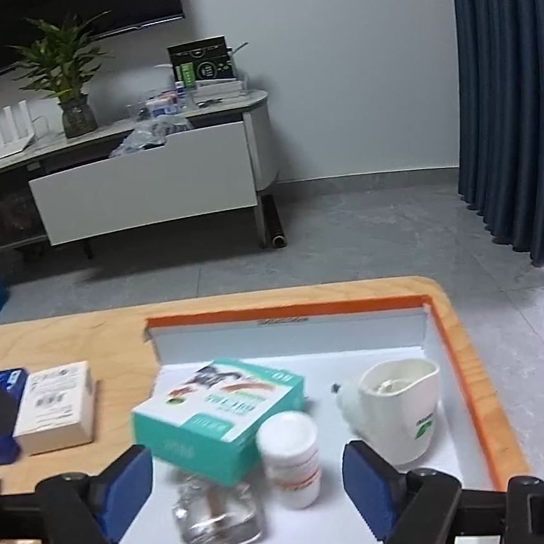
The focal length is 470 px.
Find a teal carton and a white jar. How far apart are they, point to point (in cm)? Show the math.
Teal carton: pixel (200, 425), depth ~ 25.5 cm
White jar: pixel (287, 436), depth ~ 24.6 cm
Gap across the image ~ 4.8 cm
Depth gap = 25.5 - 24.6 = 0.9 cm
Distance = sqrt(gap across the image**2 + depth gap**2) = sqrt(4.8**2 + 0.9**2) = 4.9 cm
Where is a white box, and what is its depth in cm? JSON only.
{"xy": [56, 402], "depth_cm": 34.9}
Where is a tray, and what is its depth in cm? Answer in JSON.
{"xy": [329, 343], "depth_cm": 37.4}
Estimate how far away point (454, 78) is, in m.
1.37
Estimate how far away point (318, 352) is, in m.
0.38
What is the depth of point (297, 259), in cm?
134.1
